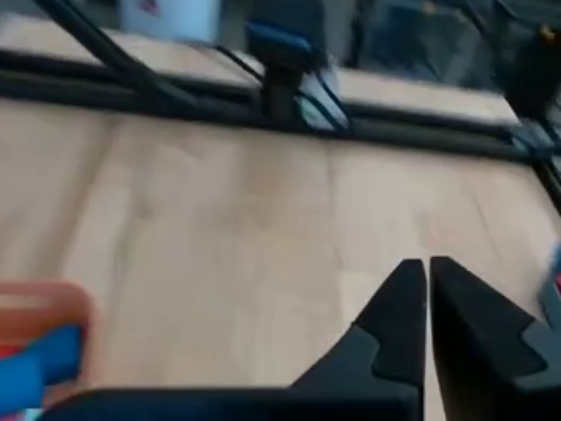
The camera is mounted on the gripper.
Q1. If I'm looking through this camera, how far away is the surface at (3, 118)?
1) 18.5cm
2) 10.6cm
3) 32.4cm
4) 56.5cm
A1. 4)

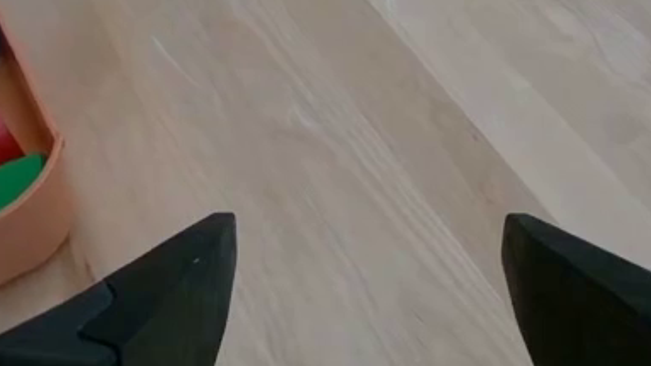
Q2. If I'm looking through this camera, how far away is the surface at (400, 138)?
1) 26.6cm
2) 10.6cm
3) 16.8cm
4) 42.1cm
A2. 1)

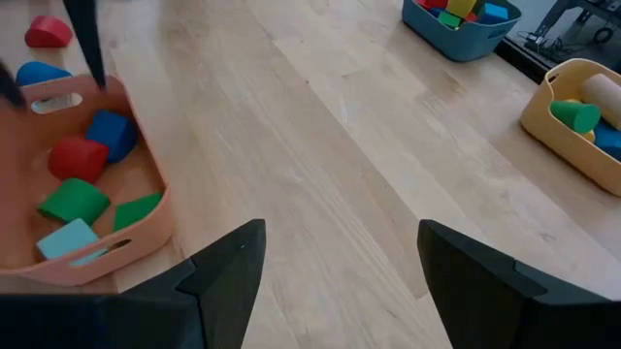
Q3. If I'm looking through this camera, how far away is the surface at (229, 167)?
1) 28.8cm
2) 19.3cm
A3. 1)

